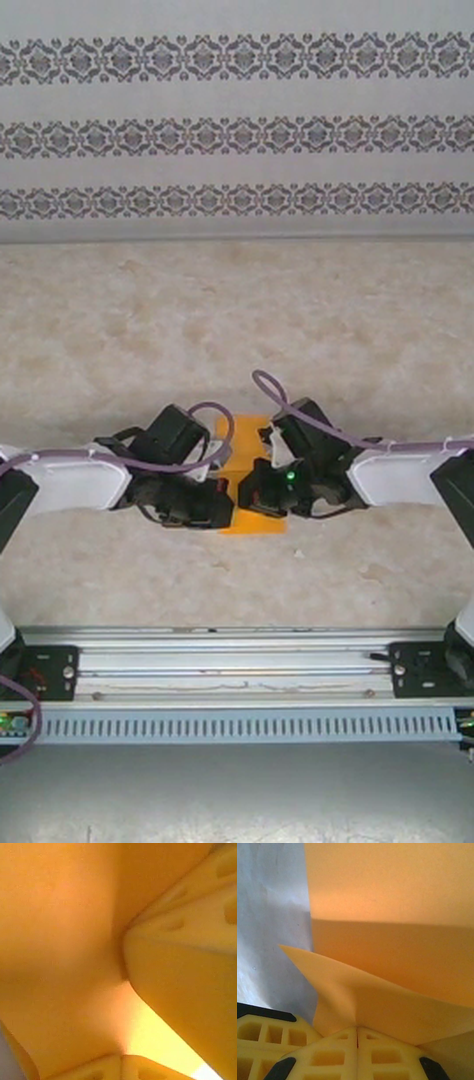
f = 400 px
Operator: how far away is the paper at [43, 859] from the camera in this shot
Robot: 6.7 cm
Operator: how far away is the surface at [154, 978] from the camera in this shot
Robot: 7.7 cm
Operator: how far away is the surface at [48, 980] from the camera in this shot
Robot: 7.6 cm
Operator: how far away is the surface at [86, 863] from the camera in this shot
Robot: 7.2 cm
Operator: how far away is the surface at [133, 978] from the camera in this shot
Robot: 8.5 cm
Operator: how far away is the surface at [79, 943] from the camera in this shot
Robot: 7.7 cm
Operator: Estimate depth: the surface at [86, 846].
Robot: 7.1 cm
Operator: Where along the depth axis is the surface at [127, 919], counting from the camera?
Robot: 8.3 cm
